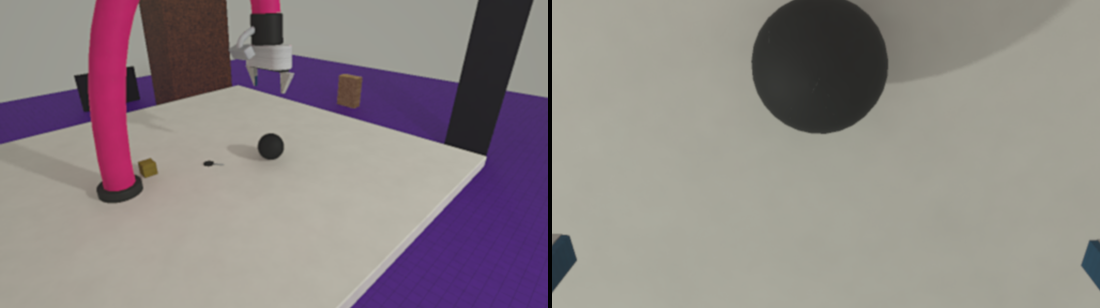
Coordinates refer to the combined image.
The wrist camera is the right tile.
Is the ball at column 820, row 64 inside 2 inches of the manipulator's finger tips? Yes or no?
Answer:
No.
